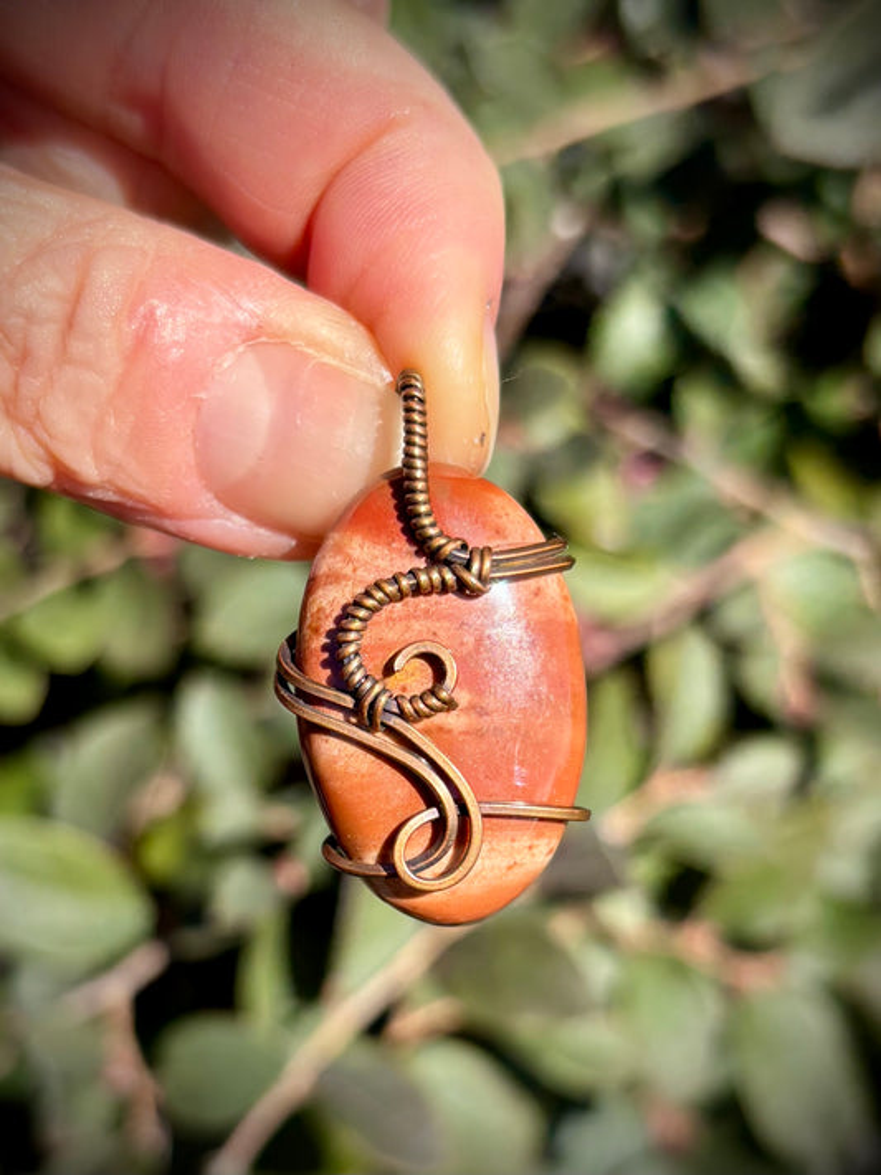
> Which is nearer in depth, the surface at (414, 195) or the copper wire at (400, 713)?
copper wire at (400, 713)
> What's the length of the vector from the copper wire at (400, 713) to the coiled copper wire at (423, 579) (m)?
0.010
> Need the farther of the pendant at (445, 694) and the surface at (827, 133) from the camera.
surface at (827, 133)
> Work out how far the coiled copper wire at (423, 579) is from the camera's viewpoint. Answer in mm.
131
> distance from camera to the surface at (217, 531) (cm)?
15.1
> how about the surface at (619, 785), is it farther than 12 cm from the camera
Yes.
